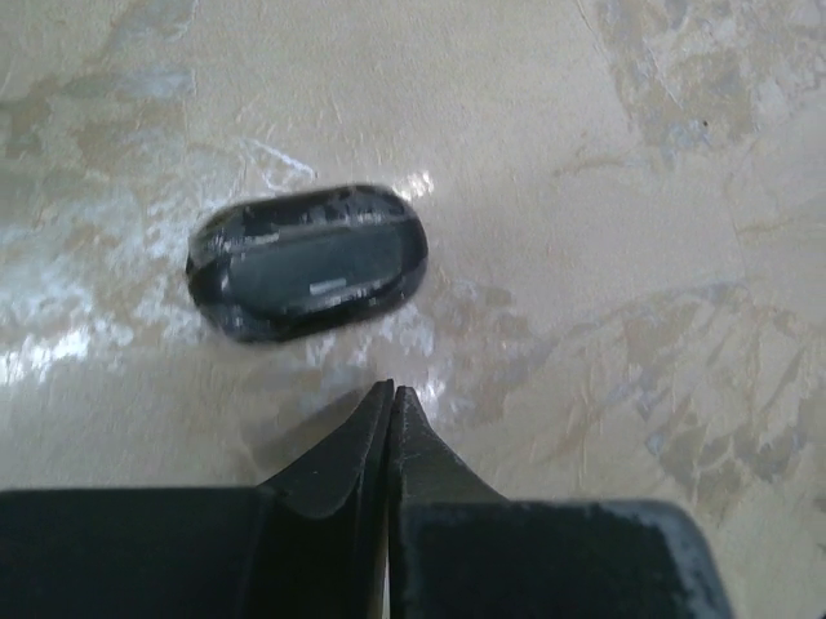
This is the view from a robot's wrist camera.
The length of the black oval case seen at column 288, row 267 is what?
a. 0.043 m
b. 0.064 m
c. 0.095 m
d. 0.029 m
b. 0.064 m
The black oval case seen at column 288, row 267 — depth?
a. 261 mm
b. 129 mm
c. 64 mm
b. 129 mm
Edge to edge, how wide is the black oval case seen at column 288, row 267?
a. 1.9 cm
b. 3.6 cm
b. 3.6 cm
